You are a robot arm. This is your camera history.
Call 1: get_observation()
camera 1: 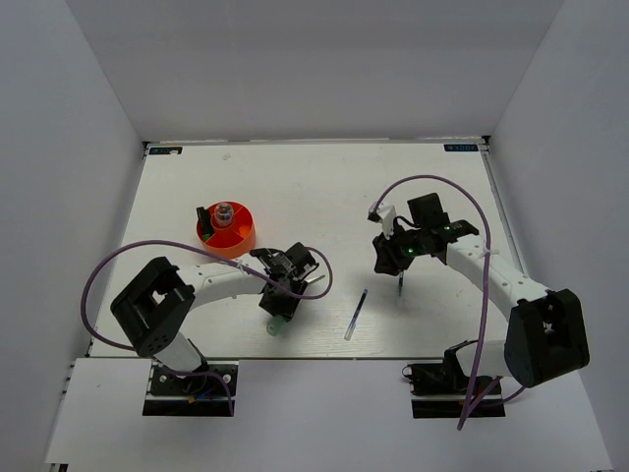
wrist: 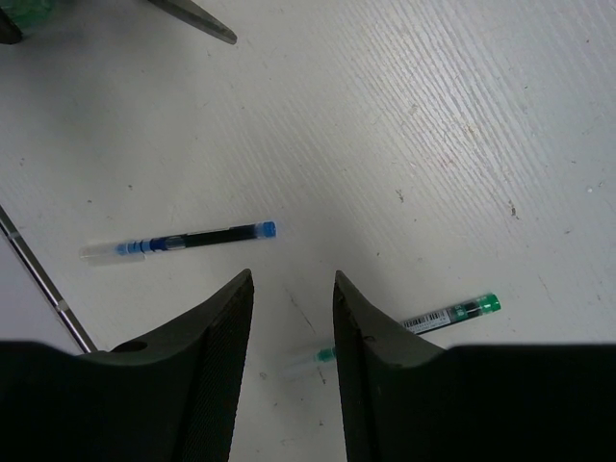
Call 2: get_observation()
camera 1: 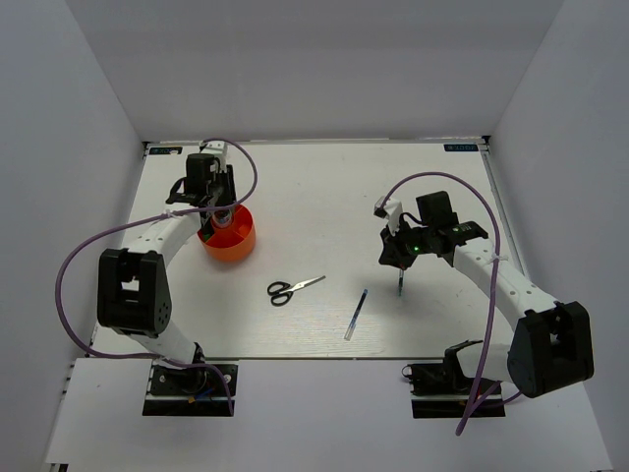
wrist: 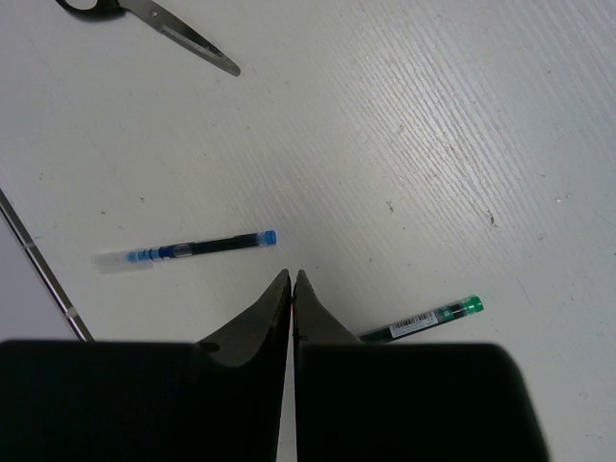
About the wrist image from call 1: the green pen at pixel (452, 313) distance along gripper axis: 2.2 cm
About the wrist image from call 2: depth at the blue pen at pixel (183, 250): 26.6 cm
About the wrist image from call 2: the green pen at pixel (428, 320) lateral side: right
